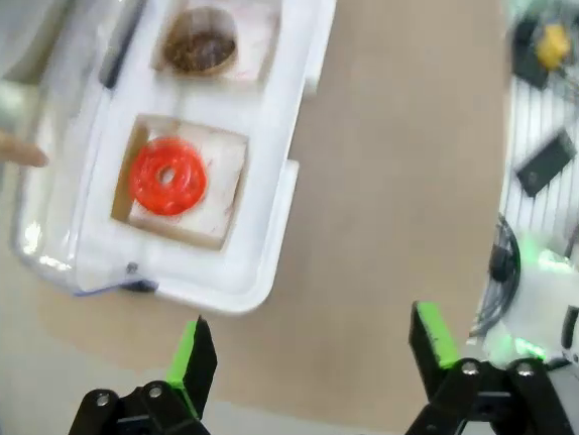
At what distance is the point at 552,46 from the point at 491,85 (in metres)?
0.300

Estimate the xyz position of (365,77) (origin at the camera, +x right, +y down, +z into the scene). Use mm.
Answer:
(93, -170, 416)

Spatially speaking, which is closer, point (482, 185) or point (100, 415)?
point (100, 415)

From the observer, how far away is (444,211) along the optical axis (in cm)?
40.9

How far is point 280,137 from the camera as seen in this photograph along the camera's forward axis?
410 millimetres

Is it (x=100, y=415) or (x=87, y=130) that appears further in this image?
(x=87, y=130)

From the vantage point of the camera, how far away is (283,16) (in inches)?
16.22

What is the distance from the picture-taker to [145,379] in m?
0.426

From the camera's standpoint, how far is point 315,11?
40.8cm

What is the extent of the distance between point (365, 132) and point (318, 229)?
12.6 centimetres

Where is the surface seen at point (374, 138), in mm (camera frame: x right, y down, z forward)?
(100, -92, 413)

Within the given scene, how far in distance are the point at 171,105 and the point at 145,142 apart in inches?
2.25

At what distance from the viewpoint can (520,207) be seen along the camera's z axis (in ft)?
1.769

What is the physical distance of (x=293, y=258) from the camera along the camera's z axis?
0.416 m

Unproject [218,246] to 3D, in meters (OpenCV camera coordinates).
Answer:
(-0.081, 0.033, 0.410)

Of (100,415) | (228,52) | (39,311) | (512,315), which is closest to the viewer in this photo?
(100,415)

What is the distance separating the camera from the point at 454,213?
409 mm

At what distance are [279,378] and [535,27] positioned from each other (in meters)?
0.759

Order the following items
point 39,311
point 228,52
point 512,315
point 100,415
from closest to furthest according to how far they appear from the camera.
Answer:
point 100,415 < point 228,52 < point 39,311 < point 512,315

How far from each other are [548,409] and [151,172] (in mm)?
399

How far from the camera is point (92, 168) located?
1.392ft

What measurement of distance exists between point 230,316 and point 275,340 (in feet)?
0.201

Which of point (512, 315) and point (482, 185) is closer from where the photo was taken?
point (482, 185)
